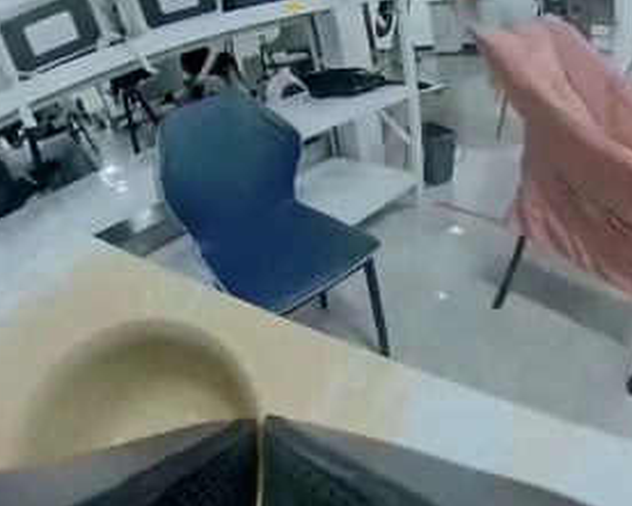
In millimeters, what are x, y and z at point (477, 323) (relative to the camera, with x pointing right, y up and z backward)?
(576, -249, -1185)

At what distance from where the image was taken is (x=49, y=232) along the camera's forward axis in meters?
0.840

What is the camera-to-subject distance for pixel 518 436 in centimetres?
13.9

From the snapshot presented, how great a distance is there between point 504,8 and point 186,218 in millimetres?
4911

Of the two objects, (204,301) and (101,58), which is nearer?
(204,301)

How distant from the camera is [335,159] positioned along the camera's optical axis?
80.57 inches

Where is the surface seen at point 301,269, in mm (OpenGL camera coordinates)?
(-36, -40, -853)

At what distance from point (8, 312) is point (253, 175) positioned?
773 millimetres

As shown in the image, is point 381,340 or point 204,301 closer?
point 204,301

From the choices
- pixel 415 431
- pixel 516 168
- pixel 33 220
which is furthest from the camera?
pixel 516 168

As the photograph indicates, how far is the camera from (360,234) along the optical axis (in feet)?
3.041

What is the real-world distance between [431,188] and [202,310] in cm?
192.4

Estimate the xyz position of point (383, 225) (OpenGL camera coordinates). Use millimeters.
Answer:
(342, 138, -1745)

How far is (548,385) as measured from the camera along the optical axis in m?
0.946

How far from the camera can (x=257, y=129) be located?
0.974m

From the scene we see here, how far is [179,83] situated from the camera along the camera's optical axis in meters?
1.891

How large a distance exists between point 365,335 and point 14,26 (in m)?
1.400

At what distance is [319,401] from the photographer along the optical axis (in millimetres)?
171

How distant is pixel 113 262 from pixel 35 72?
27.27 inches

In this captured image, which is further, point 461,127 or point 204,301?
point 461,127

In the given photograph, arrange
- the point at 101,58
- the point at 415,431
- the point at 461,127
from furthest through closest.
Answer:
the point at 461,127
the point at 101,58
the point at 415,431

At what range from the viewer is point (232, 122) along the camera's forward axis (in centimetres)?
94.5

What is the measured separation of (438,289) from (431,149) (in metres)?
0.841
